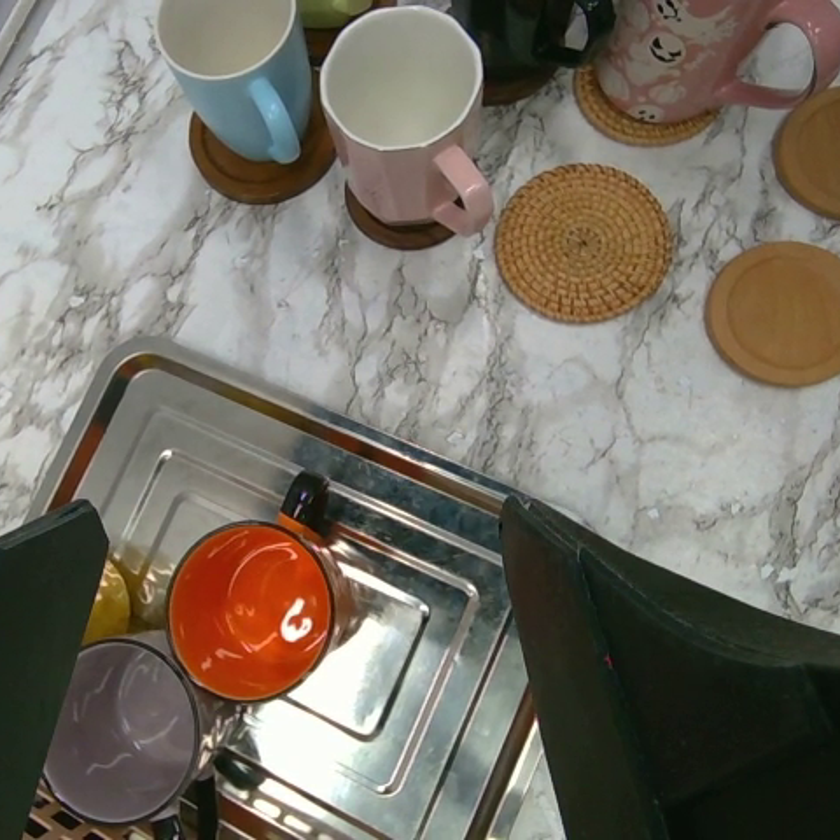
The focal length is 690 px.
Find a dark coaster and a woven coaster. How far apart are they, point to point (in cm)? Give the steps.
Dark coaster: pixel (403, 237), depth ≈ 45.0 cm
Woven coaster: pixel (581, 237), depth ≈ 43.3 cm
Offset across the image ≈ 11.2 cm
Depth offset = 45.0 − 43.3 = 1.7 cm
Straight-line distance = √(offset across the image² + depth offset²) = √(11.2² + 1.7²) = 11.3 cm
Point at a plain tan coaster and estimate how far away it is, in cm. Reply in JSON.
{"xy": [788, 310], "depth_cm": 40.5}
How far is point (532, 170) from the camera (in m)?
0.452
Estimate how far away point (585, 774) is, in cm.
10.2
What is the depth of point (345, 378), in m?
0.446
